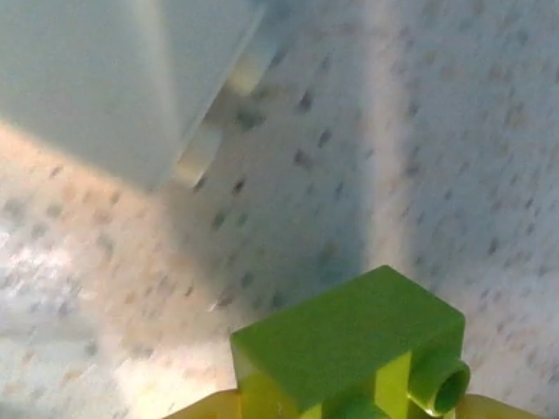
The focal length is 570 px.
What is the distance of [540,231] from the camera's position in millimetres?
114

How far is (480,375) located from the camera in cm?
12.6

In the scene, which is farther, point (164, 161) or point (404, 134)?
point (404, 134)

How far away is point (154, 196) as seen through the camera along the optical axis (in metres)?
0.099

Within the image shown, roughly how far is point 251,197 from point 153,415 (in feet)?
0.162

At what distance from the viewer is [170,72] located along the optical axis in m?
0.077

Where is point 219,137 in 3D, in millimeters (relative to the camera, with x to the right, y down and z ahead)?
(-9, -11, 89)

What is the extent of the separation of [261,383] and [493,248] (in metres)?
0.061

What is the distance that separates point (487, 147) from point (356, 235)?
0.100 feet

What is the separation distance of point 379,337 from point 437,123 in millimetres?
43

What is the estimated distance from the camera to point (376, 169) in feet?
0.339

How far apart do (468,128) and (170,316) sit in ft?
0.216

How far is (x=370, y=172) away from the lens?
0.339 feet

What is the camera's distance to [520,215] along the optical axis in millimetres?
112

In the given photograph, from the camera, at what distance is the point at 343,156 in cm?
10.1

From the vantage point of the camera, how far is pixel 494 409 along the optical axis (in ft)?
0.260

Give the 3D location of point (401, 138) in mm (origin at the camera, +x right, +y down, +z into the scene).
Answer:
(22, -13, 102)

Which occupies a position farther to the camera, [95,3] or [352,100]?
[352,100]

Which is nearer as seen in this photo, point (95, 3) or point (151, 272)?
point (95, 3)

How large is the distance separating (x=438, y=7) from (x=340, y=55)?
19 mm

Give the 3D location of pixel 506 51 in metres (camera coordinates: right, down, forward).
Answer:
(0.041, -0.029, 0.099)
